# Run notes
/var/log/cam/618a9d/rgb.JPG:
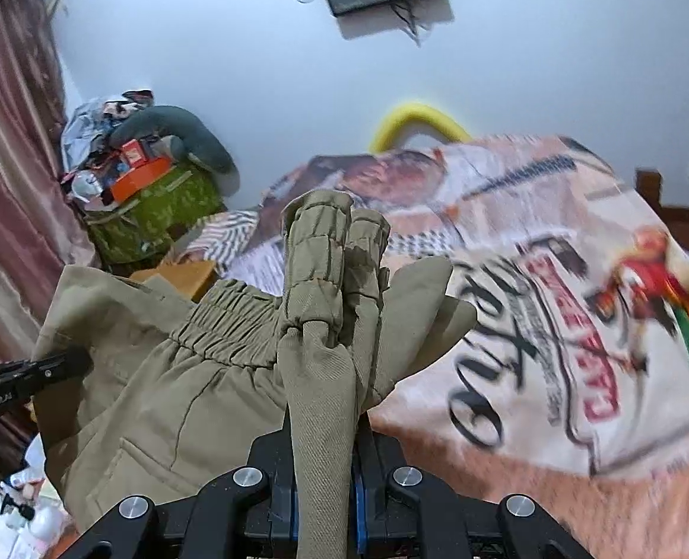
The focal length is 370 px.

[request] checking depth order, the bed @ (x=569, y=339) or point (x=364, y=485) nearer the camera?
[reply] Point (x=364, y=485).
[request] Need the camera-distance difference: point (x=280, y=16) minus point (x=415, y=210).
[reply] Roughly 54.3 cm.
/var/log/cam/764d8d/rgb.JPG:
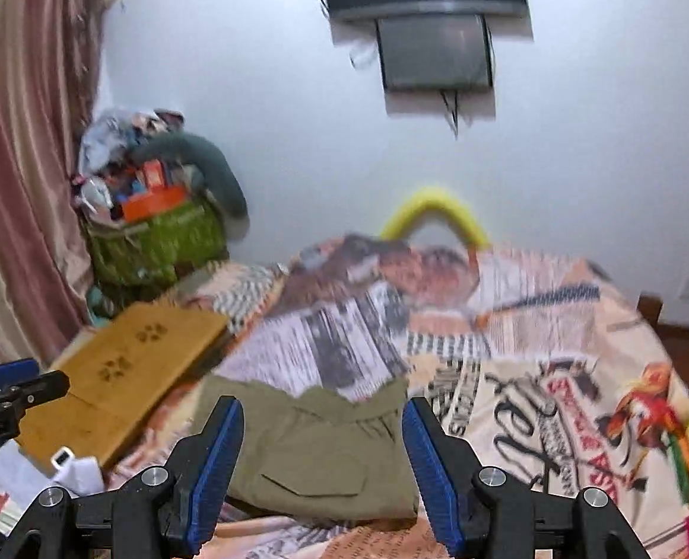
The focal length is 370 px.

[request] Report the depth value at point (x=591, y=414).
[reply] Roughly 39.0 cm.
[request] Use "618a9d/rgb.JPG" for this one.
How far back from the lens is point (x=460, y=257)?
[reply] Roughly 49.3 cm.
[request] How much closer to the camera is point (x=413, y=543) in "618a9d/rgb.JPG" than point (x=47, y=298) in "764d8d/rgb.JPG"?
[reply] 116.8 cm.
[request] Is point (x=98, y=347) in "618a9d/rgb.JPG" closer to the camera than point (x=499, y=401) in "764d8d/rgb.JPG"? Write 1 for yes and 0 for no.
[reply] 1
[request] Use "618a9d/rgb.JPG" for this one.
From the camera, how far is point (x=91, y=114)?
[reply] Roughly 140.8 cm.
